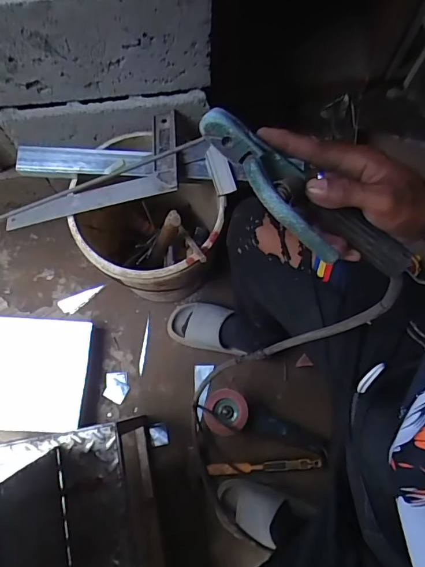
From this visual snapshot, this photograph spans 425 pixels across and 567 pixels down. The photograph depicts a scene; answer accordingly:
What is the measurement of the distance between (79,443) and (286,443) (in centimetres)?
50.5

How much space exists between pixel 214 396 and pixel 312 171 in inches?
25.75

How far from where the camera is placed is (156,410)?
1.025 m

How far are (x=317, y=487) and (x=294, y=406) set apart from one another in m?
0.182

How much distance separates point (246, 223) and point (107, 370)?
2.096 ft

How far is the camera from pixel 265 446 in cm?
99.2

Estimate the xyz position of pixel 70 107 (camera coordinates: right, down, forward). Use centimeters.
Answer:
(-27.0, -33.5, 78.4)

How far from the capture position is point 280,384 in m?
1.031

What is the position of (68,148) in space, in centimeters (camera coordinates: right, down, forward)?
(-27.0, -25.4, 77.5)

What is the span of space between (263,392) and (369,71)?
97.9 cm

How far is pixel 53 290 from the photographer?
110.8cm

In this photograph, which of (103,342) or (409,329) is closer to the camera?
(409,329)

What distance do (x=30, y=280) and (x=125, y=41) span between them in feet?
2.237

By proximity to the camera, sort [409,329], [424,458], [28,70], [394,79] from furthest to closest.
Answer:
1. [394,79]
2. [28,70]
3. [409,329]
4. [424,458]

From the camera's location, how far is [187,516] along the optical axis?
979mm

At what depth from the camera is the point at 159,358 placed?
1.037 meters

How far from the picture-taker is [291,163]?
35.4cm

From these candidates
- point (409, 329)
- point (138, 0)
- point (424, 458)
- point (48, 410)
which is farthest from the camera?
point (48, 410)

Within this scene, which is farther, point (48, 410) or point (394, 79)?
point (394, 79)

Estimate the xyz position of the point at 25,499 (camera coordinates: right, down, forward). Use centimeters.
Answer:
(-30.3, 34.8, 66.7)

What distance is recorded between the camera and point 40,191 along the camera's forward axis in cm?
106.7

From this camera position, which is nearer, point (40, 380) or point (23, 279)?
point (40, 380)

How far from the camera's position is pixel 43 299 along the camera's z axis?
3.613 feet
